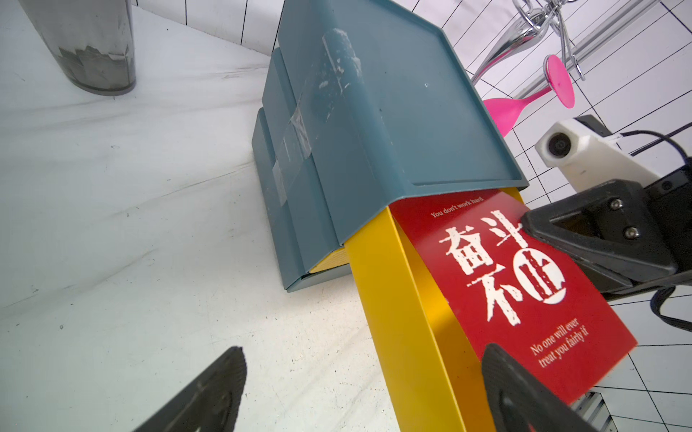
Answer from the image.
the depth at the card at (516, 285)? approx. 14.9 centimetres
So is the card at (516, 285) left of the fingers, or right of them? right
